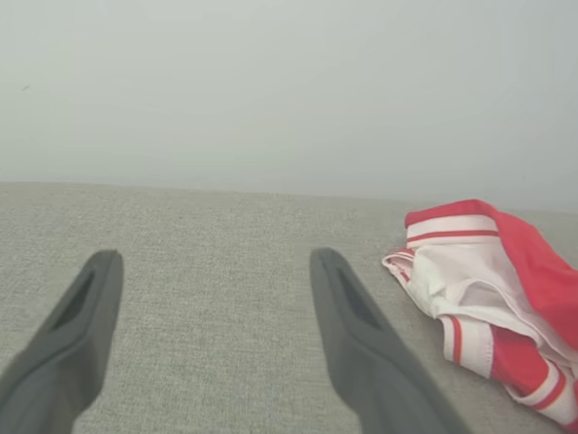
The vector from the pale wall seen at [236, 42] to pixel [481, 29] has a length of 0.261 m.
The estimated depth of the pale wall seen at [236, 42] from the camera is 0.527 m.
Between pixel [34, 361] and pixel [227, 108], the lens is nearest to pixel [34, 361].
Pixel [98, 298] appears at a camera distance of 0.084 m.
